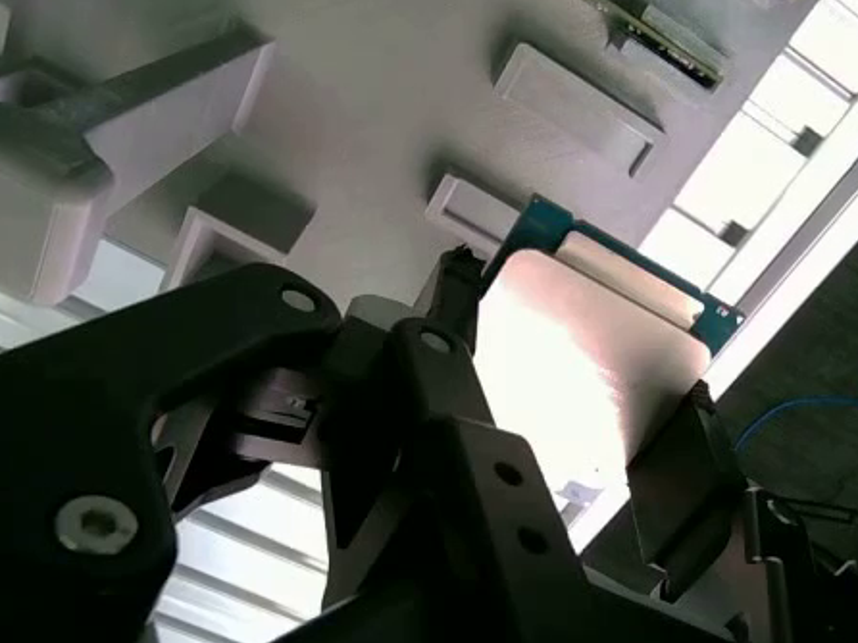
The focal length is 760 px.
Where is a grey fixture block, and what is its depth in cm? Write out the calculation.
Position in the image: (533, 81)
Opposite edges: (506, 65), (652, 155)
Size in pixels = √((652 − 506)² + (155 − 65)²) = 172 px
Physical size ≈ 5.5 cm
Depth = focal length × physical size ÷ size in pixels = 760 × 5.5 ÷ 172 = 24.3 cm
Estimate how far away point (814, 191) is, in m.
0.27
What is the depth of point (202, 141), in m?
0.23
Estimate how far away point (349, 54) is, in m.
0.24
